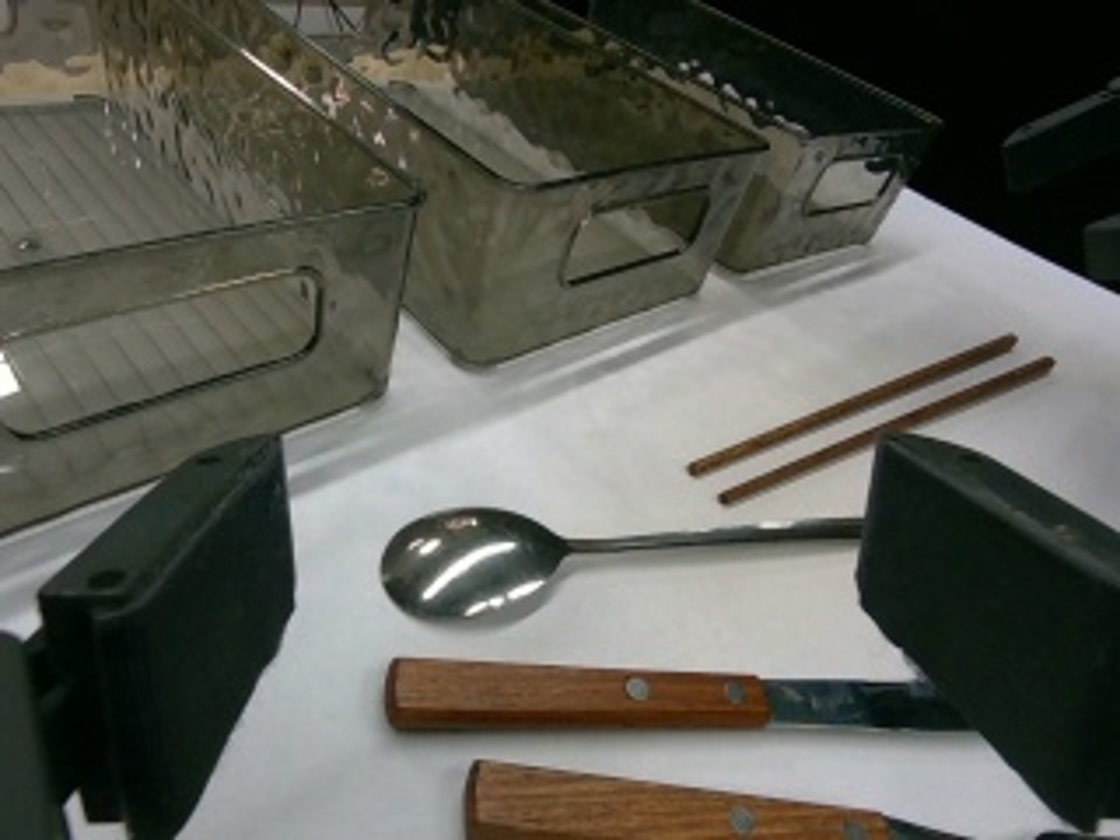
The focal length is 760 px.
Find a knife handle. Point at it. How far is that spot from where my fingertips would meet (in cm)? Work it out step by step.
Where the fingertips would meet: at (586, 463), depth: about 11.2 cm
Knife handle: at (442, 691), depth: about 17.8 cm
Forward = object depth - fingertip depth = 17.8 - 11.2 = 6.6 cm
Right of the fingertips: about -2.7 cm
Down from the fingertips: about 5.7 cm
Distance = sqrt(forward^2 + right^2 + down^2) = sqrt(6.6^2 + (-2.7)^2 + 5.7^2) = 9.1 cm
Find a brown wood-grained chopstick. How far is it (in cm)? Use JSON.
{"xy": [999, 344], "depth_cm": 40.2}
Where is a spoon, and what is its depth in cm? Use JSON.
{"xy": [474, 558], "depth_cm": 22.0}
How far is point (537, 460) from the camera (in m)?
0.258
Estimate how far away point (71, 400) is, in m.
0.227
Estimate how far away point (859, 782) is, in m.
0.194
